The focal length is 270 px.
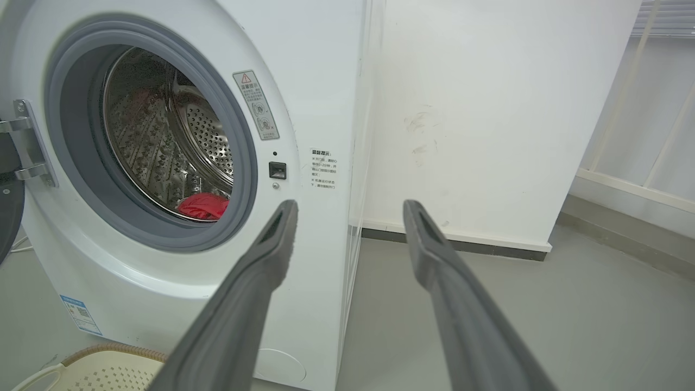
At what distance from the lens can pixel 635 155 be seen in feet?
3.65

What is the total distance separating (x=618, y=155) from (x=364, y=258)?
1.25 metres

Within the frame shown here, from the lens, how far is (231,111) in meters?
0.33

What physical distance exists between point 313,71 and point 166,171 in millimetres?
632

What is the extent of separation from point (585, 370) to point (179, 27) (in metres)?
1.03

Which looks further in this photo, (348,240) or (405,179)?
(405,179)

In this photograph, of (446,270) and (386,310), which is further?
(386,310)

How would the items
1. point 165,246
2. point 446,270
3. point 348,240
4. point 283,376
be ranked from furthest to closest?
point 283,376
point 165,246
point 348,240
point 446,270

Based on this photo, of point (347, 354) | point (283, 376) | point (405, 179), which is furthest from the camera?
point (405, 179)

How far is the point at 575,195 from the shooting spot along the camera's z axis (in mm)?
1352

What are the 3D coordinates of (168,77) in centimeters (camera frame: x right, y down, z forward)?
(-45.3, -29.7, 67.4)

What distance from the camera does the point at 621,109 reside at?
43.25 inches

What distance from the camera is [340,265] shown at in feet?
1.24

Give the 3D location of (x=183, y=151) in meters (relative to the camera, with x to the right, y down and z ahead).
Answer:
(-0.464, -0.121, 0.762)

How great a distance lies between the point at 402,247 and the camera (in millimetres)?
1025

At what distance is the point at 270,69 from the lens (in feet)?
0.93

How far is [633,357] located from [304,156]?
3.182ft

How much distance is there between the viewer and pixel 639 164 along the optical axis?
110.9 centimetres

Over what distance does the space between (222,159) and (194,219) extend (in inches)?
12.57

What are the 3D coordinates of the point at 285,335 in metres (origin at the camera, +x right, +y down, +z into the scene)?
(-0.105, 0.247, 0.463)

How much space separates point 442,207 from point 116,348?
93.5 centimetres

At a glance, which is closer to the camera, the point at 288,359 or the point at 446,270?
the point at 446,270

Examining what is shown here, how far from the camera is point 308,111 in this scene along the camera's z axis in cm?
29.4
